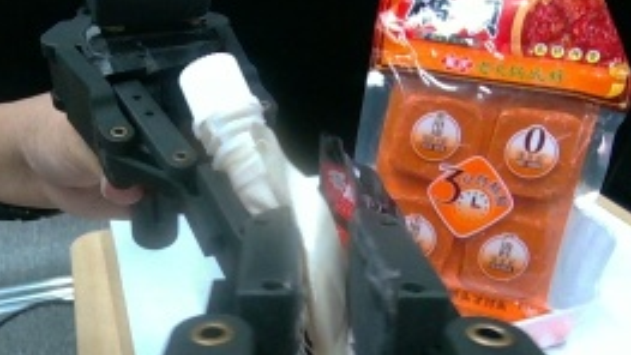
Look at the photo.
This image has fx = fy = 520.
Do you know how wide the small white cap is?
approx. 16 mm
